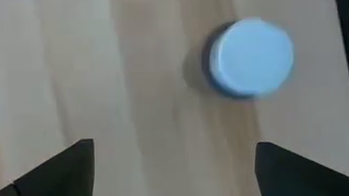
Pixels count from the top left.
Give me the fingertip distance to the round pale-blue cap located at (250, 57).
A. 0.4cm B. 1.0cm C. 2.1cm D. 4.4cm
D. 4.4cm
